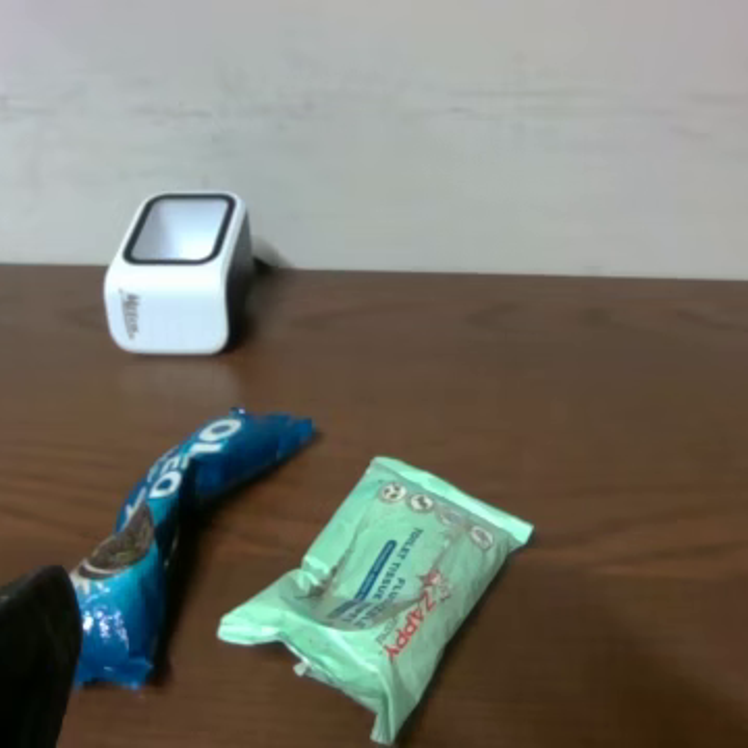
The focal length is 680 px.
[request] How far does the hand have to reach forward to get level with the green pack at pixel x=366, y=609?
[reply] Something like 12.4 centimeters.
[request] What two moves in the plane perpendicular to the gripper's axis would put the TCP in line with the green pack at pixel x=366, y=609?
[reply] It's 1.5 centimeters left and 11.8 centimeters down.
